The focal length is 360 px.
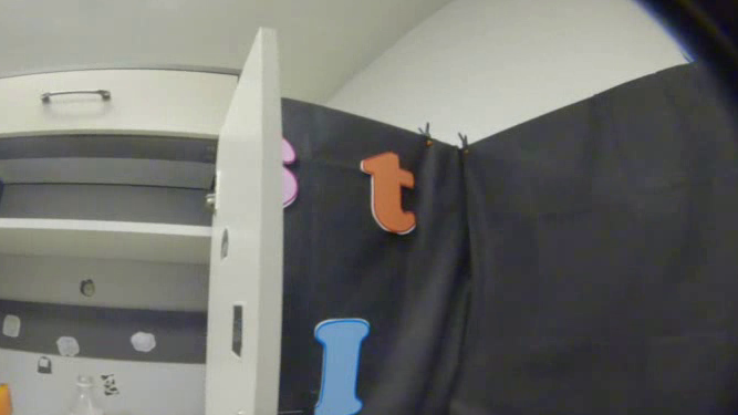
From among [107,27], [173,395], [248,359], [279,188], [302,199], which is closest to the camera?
[248,359]

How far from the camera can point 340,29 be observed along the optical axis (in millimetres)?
2020

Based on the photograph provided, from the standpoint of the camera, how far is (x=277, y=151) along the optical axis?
23.6cm

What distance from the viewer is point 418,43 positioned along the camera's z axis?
6.375ft

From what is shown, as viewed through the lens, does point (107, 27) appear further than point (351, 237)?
Yes

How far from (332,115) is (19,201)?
0.91 meters

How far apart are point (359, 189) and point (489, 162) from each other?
1.530 feet

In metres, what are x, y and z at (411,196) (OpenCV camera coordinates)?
(0.131, -0.041, 1.087)

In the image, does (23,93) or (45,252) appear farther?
(45,252)

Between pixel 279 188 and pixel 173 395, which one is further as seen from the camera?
pixel 173 395

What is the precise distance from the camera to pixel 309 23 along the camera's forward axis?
1.94 meters

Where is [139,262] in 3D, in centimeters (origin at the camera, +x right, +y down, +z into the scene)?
(-46.2, 11.6, 59.7)

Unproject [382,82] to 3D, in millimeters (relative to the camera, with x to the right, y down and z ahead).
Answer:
(148, -909, 2174)

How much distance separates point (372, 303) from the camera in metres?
0.91

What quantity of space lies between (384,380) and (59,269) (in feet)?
2.88

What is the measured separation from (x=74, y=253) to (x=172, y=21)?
1742mm

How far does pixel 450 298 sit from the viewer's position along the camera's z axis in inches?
39.48

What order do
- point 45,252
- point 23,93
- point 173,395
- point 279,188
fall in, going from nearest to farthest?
point 279,188 < point 23,93 < point 45,252 < point 173,395

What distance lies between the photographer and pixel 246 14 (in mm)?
1691

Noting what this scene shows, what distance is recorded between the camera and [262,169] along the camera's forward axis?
22.6cm

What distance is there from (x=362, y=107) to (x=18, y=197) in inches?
81.25

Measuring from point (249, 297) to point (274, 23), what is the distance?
2181mm

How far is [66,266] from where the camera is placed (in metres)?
0.51
